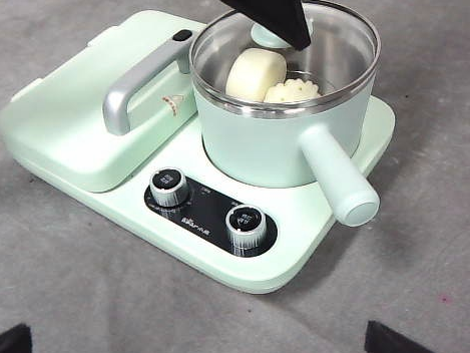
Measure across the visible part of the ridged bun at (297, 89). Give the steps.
Physical span ≈ 4.5 cm
Opposite edges: (266, 93), (318, 88)
Apparent span = √((318 − 266)² + (93 − 88)²) = 52 px
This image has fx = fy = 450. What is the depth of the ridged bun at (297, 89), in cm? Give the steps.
Distance from the camera = focal length × physical span / apparent span = 450 × 4.5 / 52 = 38.9 cm
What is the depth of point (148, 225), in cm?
40.5
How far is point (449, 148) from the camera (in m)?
0.483
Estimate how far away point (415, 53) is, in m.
0.589
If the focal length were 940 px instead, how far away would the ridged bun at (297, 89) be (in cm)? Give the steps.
Distance from the camera = focal length × physical span / apparent span = 940 × 4.5 / 52 = 81.3 cm
